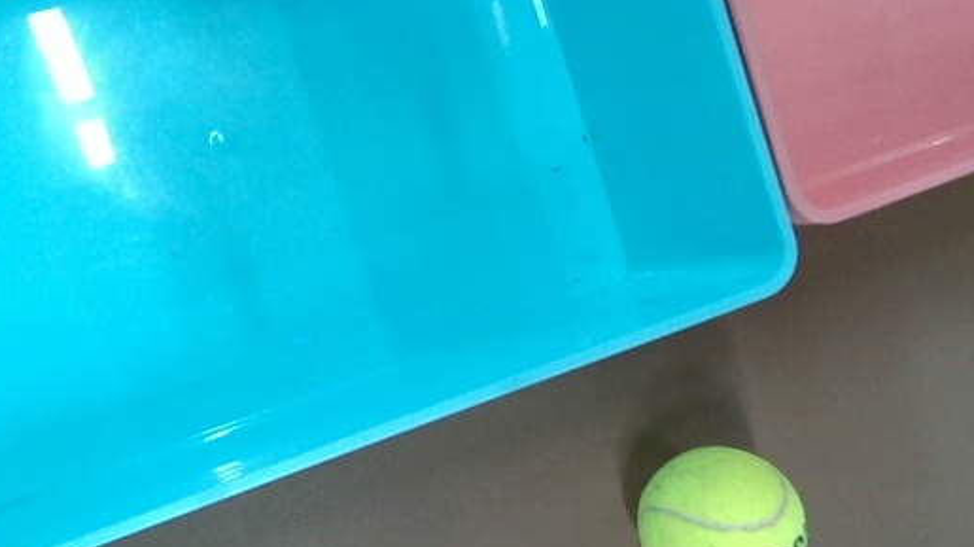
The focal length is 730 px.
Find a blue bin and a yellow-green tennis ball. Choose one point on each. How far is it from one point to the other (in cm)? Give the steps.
Blue bin: pixel (297, 192), depth ≈ 30.2 cm
Yellow-green tennis ball: pixel (723, 527), depth ≈ 28.4 cm
Difference in the image plane ≈ 21.6 cm
Depth difference = 30.2 − 28.4 = 1.8 cm
Total distance = √(difference in the image plane² + depth difference²) = √(21.6² + 1.8²) = 21.7 cm
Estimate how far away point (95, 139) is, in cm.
28.9
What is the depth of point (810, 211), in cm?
22.7
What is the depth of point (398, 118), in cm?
30.7
